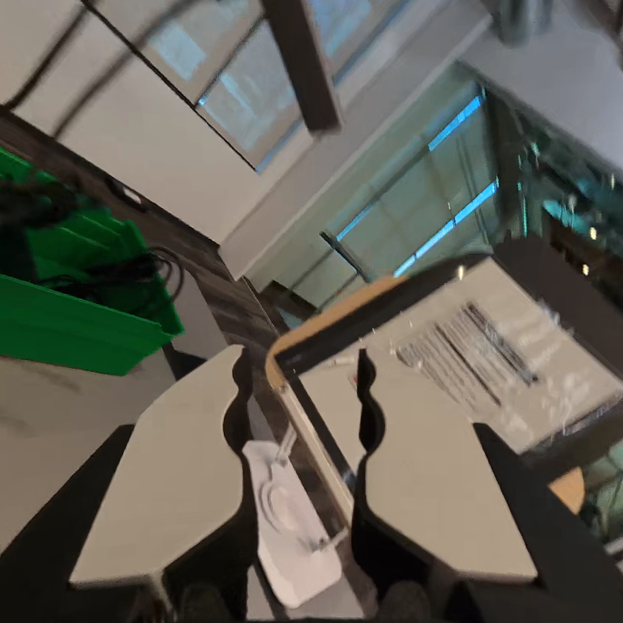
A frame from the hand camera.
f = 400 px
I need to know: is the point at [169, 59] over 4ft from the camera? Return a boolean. true
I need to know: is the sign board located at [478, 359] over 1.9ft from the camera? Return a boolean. false
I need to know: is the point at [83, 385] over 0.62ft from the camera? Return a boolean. true
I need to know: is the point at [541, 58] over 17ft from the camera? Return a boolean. false
